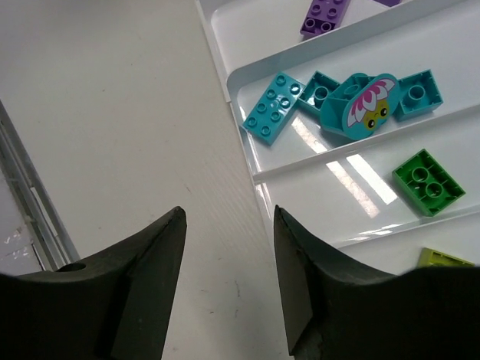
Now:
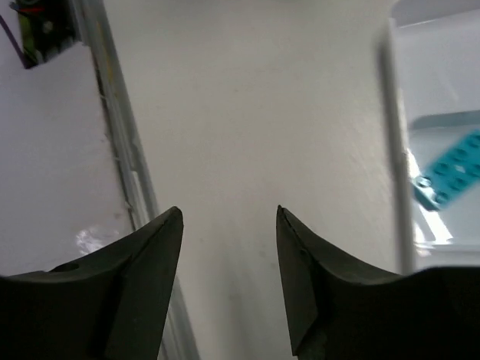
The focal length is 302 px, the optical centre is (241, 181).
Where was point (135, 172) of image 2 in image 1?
[33, 188]
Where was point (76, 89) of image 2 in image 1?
out of view
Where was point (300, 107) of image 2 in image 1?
[157, 92]
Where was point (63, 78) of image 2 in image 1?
out of view
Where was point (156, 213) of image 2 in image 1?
[58, 217]
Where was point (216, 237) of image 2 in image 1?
[112, 222]
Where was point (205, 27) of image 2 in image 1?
[68, 44]
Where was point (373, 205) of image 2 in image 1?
[228, 155]
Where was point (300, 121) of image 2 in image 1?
[159, 103]
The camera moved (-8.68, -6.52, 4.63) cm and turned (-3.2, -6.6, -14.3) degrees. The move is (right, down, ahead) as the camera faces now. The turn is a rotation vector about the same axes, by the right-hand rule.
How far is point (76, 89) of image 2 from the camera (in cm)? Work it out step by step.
Match in image 1: out of view, so can't triangulate
Depth ≈ 41.7 cm
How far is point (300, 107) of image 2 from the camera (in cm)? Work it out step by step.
Match in image 1: (157, 92)
Lens distortion: small
With the camera's turn undone = (157, 92) rotated by (3.2, 6.6, 14.3) degrees = (218, 62)
Shift in x = 218 - 300 = -82 px
Pixels from centre = 218 - 241 = -23 px
Depth = (focal length × move right - pixels from centre × move ahead) / shift = (302 × (-8.68) - (-23) × 4.63) / (-82) = (-2621.36 - (-106.49)) / (-82) = -2514.87 / (-82) = 30.7 cm
